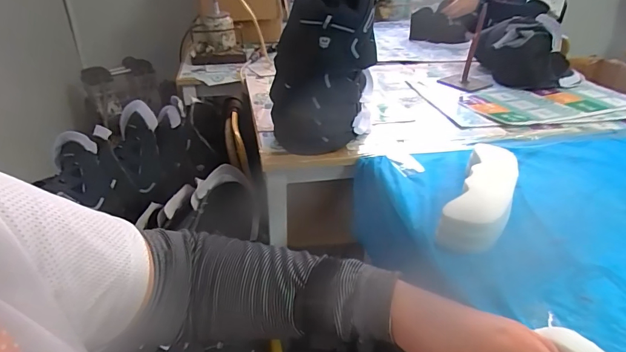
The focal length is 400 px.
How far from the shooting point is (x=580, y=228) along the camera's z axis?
23.94 inches

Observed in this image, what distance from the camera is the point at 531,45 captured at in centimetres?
118.5

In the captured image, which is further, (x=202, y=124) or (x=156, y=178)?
(x=202, y=124)

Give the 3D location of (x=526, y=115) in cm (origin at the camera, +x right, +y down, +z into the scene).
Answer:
(54.9, -15.7, 102.3)

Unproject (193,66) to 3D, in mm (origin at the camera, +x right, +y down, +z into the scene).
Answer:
(-394, -362, 1310)

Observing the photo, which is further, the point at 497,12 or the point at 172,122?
the point at 497,12

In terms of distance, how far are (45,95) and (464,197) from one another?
6.861 feet

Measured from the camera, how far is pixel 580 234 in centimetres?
59.8

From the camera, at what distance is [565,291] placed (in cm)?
50.2

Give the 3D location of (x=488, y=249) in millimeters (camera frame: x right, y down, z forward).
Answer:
(253, 106, 572)

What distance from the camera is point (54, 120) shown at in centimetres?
196.0

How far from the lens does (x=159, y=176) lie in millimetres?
910

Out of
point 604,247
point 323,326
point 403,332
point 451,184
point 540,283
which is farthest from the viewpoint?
point 451,184

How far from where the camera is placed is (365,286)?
0.32 m

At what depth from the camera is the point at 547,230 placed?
2.007 feet

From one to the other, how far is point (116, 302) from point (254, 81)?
3.222ft

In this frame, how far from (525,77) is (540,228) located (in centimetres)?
78.9

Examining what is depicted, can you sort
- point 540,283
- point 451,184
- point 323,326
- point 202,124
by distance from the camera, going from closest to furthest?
point 323,326 < point 540,283 < point 451,184 < point 202,124

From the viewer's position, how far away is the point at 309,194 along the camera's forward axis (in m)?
0.93

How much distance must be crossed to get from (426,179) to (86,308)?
0.59 meters

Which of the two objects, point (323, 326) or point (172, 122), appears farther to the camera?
point (172, 122)

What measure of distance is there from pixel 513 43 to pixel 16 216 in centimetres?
134.2

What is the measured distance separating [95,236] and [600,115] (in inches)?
47.00
